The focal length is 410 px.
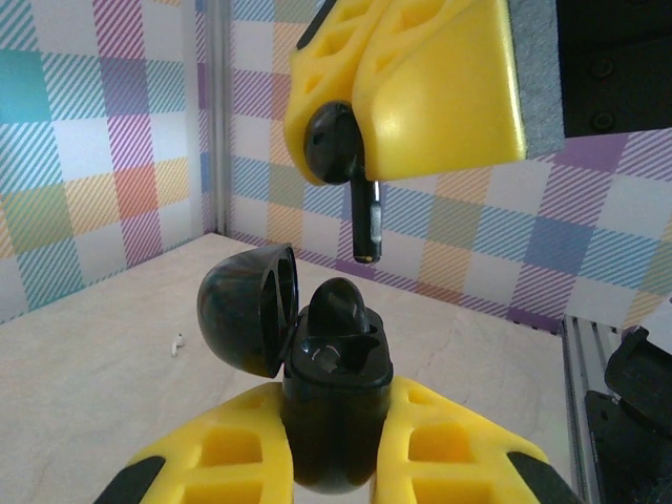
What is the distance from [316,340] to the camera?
0.269 feet

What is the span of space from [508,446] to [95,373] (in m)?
0.536

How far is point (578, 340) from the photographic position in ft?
2.124

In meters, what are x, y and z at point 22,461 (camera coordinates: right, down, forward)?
(-0.283, 0.192, 0.376)

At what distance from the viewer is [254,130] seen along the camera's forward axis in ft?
2.842

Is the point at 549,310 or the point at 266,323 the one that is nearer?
the point at 266,323

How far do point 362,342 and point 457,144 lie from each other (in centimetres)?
4.3

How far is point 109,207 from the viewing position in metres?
0.697

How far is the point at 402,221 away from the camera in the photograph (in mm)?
794

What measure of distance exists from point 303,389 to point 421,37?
63 millimetres

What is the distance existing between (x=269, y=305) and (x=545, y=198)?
71.1 centimetres

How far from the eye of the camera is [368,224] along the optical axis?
7.9 cm

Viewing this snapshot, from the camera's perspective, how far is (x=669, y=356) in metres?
0.364

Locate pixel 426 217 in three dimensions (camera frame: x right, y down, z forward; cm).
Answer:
(18.1, -6.6, 77.2)

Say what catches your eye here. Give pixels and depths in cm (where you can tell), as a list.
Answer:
- free socket [320,359]
- black charging case [336,395]: 6.7 cm
- black earbud [334,142]: 7.3 cm
- table [84,420]: 42.4 cm
- white earbud [176,342]: 54.7 cm

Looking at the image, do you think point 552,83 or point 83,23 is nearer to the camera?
point 552,83

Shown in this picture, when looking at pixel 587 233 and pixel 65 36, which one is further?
pixel 587 233

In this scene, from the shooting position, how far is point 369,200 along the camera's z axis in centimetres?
7.8
